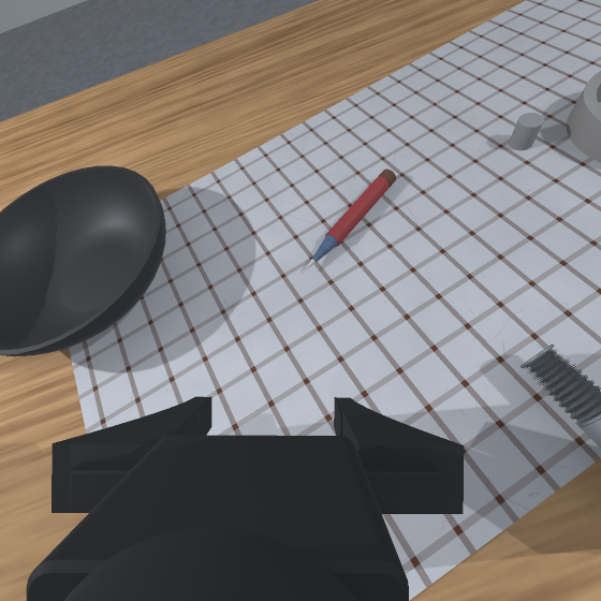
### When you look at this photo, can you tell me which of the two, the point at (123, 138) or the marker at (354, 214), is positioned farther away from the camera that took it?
The point at (123, 138) is further.

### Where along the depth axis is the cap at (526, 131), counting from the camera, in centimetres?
24.3 centimetres.

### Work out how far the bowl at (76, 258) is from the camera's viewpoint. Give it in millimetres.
The camera is 284 millimetres from the bowl at (76, 258).

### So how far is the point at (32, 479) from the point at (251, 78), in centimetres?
Somewhere around 41.5 centimetres.

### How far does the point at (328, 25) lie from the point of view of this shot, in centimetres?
It's about 39.9 centimetres away.

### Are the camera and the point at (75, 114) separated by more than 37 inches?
No.

